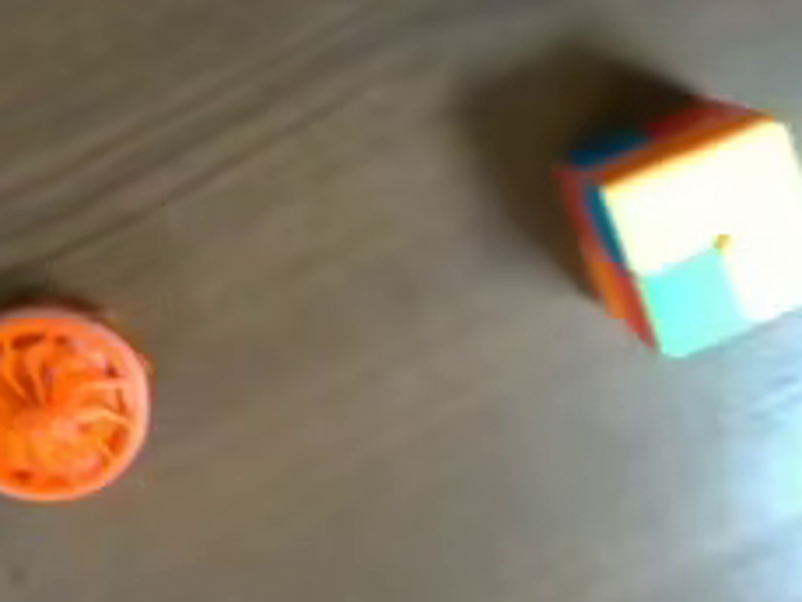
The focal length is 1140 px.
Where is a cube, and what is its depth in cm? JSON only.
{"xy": [684, 190], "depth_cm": 28.9}
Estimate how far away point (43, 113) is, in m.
0.298
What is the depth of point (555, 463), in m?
0.353
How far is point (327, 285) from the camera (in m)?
0.325
